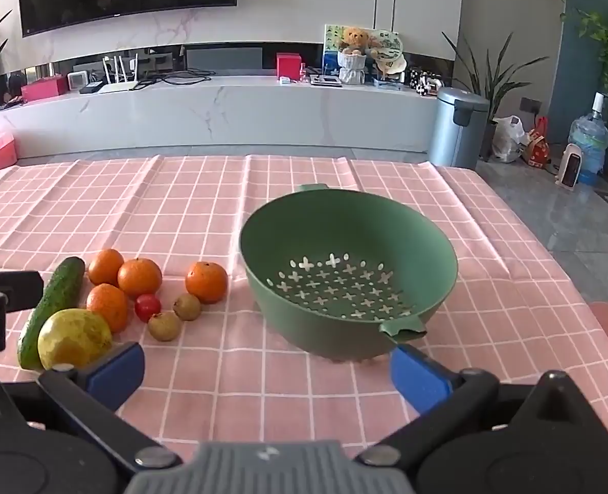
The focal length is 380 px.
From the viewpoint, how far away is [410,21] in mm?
1724

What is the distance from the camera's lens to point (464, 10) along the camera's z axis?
169.5 centimetres

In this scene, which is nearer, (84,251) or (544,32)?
(84,251)

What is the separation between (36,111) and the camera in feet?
5.137

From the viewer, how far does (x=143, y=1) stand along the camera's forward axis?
58.55 inches

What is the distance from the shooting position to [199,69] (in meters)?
1.850

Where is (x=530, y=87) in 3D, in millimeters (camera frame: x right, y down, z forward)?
(1445, -999, 1949)

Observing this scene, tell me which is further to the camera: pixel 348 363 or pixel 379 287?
pixel 379 287

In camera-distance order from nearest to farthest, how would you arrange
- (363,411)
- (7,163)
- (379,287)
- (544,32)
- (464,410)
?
(464,410), (363,411), (379,287), (7,163), (544,32)

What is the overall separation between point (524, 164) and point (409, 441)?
2.367 metres

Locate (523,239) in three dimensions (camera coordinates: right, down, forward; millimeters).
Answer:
(338, -14, 519)

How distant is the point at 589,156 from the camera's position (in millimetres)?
1774

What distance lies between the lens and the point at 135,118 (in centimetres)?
168.3

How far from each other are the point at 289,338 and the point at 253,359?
3.9 centimetres

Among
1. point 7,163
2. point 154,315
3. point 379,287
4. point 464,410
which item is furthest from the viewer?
point 7,163

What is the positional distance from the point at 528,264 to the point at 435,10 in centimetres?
182.1

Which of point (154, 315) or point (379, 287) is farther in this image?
point (379, 287)

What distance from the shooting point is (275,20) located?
5.572 ft

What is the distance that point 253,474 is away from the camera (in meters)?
0.051

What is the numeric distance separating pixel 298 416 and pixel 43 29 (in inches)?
87.88

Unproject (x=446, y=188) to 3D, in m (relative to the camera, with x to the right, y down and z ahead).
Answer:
(0.245, -0.100, 0.623)

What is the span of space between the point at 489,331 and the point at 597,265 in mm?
1293

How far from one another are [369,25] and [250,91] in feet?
2.417
